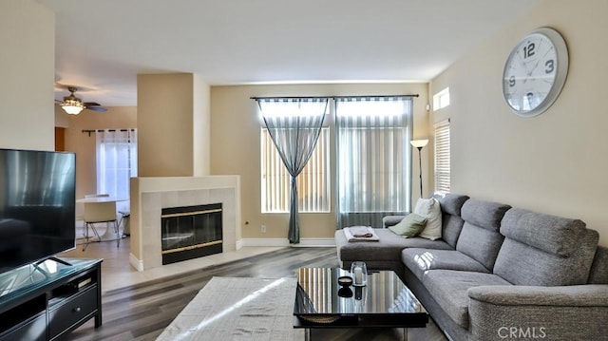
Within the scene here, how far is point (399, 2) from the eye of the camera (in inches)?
104

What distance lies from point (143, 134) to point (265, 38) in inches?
99.5

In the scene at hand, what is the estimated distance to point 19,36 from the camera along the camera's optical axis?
7.97 ft

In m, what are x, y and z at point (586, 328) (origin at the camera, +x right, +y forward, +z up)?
(1.59, 1.75, -0.89)

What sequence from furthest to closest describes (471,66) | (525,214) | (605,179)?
(471,66) → (525,214) → (605,179)

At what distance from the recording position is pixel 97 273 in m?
2.71

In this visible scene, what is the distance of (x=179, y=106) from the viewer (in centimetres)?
466

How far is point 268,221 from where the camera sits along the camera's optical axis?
17.5ft

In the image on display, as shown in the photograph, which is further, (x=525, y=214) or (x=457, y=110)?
(x=457, y=110)

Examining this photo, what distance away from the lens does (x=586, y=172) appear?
2.20 metres

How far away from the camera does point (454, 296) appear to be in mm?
2158

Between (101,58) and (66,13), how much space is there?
1.20 metres

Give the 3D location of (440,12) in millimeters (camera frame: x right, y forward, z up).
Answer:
(1237, 2834, 1431)

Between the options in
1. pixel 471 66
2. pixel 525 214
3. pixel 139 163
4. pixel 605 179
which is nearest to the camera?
pixel 605 179

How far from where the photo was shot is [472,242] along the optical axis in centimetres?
311

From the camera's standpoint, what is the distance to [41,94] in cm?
262

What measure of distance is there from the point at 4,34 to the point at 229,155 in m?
3.25

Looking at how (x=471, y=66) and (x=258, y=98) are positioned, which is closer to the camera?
(x=471, y=66)

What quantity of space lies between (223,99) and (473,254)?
4292 mm

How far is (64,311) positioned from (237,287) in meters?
1.57

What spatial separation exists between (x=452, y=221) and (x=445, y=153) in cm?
138

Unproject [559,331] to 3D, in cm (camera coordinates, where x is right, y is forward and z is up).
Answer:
(145, 177, -91)

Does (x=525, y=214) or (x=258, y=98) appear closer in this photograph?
(x=525, y=214)
